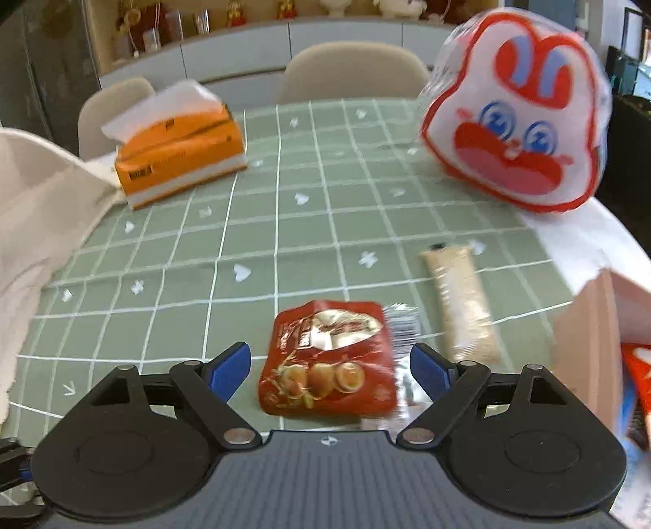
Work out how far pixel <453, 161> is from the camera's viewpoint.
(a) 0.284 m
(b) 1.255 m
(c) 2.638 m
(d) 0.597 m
(a) 0.284 m
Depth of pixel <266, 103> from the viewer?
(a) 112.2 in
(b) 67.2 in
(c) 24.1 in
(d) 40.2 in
(d) 40.2 in
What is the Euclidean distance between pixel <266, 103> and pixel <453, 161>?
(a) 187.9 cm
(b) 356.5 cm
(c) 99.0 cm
(c) 99.0 cm
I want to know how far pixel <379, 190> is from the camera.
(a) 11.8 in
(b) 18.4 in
(a) 11.8 in
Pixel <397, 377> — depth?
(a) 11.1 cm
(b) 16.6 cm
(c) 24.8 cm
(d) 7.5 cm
(b) 16.6 cm
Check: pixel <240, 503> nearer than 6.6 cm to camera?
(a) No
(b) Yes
(b) Yes
